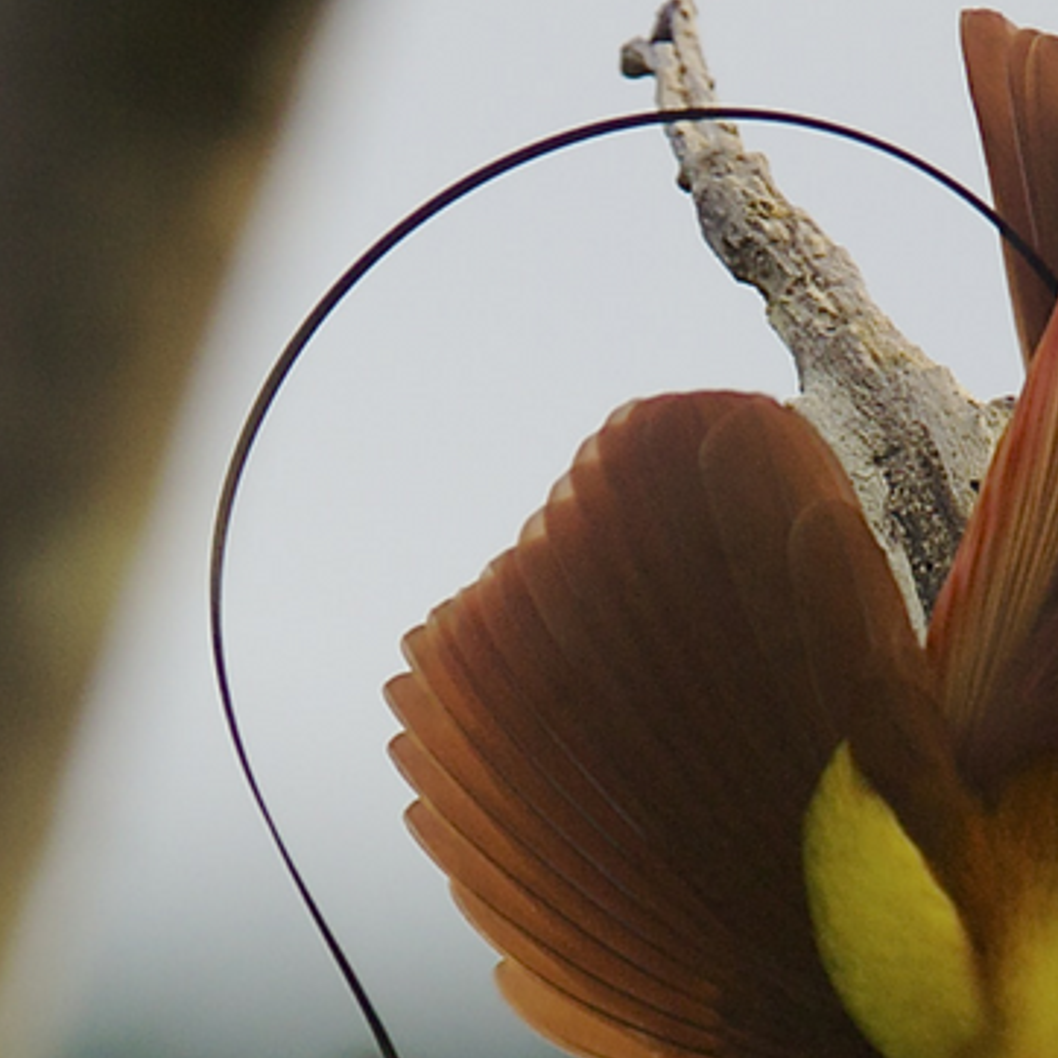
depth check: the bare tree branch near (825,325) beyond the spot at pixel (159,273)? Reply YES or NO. YES.
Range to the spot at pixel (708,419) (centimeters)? 74.8 cm.
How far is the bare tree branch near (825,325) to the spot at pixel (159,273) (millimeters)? 477 mm.
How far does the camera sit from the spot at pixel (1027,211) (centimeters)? 81.6 cm.
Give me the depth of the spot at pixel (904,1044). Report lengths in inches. 30.0 in.
